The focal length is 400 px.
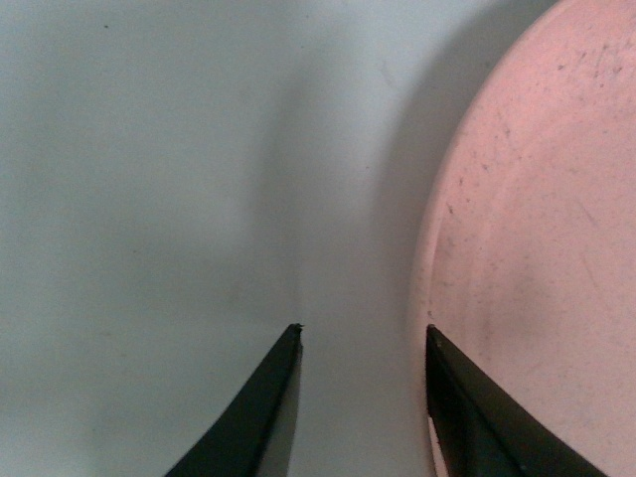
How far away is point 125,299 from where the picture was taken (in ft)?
0.32

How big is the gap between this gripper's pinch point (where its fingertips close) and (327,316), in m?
0.008

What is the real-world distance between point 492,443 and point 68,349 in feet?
0.30

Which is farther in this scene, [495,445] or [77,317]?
[77,317]

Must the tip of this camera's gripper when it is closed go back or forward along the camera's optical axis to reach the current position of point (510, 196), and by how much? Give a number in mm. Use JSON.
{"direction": "forward", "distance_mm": 19}

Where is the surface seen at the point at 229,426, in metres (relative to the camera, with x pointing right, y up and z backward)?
(-0.015, -0.031, -0.066)

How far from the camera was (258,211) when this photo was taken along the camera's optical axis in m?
0.11

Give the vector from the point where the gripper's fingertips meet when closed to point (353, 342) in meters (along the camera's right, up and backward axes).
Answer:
(0.001, -0.005, -0.004)

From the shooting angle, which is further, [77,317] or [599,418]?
[599,418]

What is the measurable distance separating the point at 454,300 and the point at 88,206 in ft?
0.32

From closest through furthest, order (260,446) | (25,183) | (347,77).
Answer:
(260,446), (25,183), (347,77)

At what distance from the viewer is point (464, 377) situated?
78 mm

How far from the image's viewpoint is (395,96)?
4.63 inches

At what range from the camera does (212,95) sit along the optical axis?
106 millimetres

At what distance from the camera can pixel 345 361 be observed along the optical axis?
0.342 ft

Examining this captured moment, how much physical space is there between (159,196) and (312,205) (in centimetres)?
4.0

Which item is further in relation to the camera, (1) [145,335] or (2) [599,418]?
(2) [599,418]

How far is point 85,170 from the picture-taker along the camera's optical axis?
0.318 feet

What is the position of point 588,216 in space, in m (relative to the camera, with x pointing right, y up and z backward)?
(0.088, 0.009, -0.128)

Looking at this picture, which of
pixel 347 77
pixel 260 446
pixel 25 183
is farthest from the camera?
pixel 347 77

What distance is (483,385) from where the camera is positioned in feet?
0.25

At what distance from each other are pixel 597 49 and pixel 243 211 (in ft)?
0.42

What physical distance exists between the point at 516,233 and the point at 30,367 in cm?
13.4

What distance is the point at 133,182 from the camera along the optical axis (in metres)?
0.10

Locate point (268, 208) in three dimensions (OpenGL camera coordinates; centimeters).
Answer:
(-1.3, 1.0, -10.7)

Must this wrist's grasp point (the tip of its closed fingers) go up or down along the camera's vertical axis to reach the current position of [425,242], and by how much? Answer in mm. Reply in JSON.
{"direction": "up", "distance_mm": 22}

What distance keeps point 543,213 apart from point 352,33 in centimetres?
8.1
